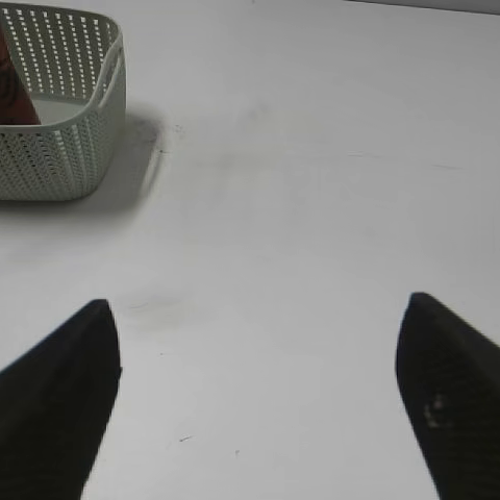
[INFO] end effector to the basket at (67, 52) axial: 37 cm
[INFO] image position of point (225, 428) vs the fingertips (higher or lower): Lower
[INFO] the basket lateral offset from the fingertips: Left by 16 cm
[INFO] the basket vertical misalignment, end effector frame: Up by 3 cm
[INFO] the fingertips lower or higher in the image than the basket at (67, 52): Lower
